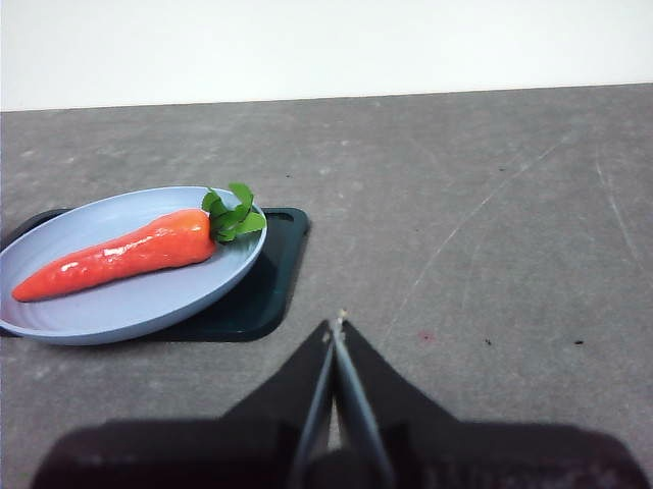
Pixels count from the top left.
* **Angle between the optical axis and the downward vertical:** 56°
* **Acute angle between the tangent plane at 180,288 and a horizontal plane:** 0°
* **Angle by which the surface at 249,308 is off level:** 4°
